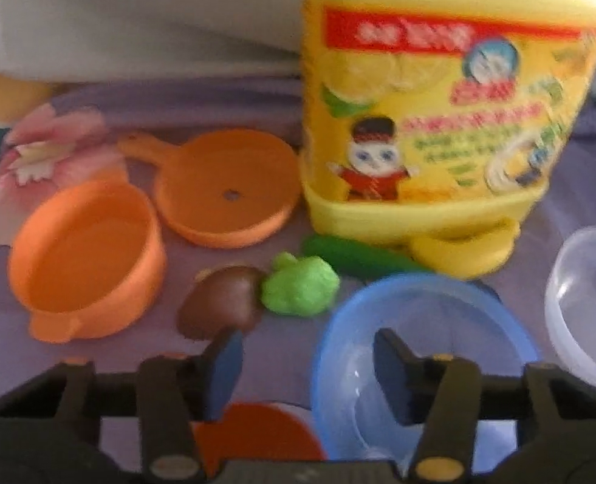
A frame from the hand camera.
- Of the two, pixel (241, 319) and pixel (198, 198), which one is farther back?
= pixel (198, 198)
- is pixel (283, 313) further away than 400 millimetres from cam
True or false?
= false
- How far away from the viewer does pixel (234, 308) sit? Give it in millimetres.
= 232
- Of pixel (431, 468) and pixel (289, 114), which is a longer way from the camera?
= pixel (289, 114)
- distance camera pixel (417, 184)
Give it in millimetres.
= 218
